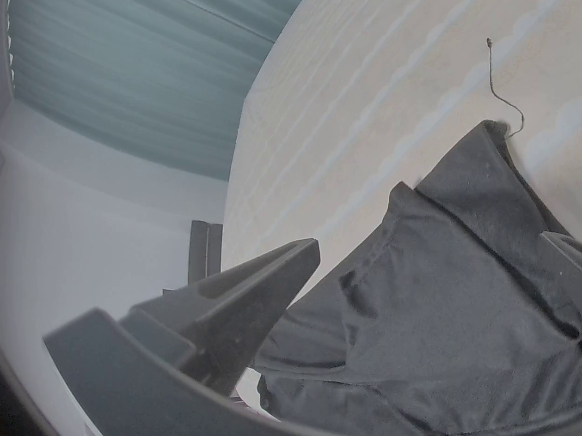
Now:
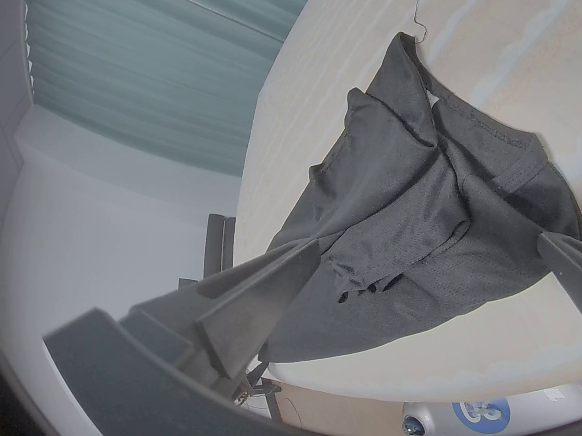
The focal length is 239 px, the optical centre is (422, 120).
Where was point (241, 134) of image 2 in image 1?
[227, 137]
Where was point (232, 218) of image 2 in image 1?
[217, 225]
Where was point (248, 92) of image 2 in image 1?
[235, 94]
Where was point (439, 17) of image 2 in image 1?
[538, 99]
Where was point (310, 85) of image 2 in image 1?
[311, 123]
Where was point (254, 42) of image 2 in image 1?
[242, 42]
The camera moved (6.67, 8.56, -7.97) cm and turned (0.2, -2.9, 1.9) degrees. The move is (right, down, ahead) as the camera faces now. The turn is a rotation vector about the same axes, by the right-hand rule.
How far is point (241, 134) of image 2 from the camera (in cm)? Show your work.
Match in image 1: (227, 137)
Lens distortion: too large to triangulate
Estimated depth ≈ 188.7 cm
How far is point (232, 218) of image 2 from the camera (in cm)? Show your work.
Match in image 1: (217, 225)
Lens distortion: too large to triangulate
Estimated depth ≈ 180.6 cm
